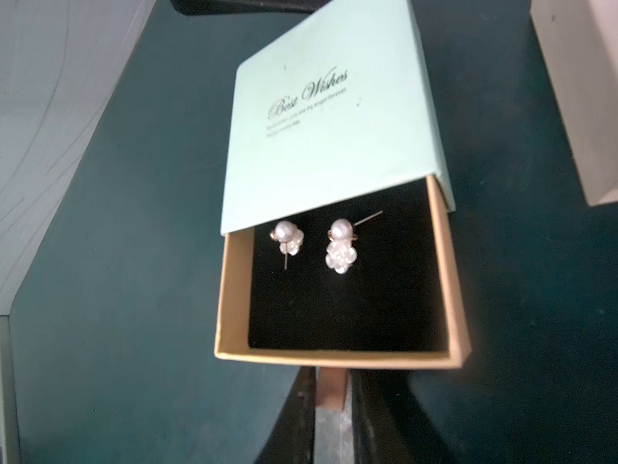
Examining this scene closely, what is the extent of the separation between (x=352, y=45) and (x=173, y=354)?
7.59 inches

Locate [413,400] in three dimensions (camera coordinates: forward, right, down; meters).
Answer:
(0.094, 0.039, 0.058)

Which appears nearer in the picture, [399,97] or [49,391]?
[399,97]

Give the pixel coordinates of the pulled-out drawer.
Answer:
[443, 273]

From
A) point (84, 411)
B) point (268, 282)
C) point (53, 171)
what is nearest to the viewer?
point (268, 282)

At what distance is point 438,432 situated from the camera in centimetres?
8.8

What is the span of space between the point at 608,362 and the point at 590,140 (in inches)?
2.36

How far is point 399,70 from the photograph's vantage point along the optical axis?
0.088 m

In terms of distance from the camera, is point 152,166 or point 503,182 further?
point 152,166

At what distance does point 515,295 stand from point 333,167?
0.246 ft

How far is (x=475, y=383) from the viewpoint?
0.280ft

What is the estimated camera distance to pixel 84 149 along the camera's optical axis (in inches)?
15.91

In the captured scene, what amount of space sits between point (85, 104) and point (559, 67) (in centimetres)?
52.1

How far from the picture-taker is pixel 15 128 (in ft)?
1.168

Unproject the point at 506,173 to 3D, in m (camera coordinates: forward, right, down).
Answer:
(0.095, 0.075, -0.021)

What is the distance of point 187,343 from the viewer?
0.556ft

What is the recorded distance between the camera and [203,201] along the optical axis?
0.656ft

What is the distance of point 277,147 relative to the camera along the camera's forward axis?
0.373ft
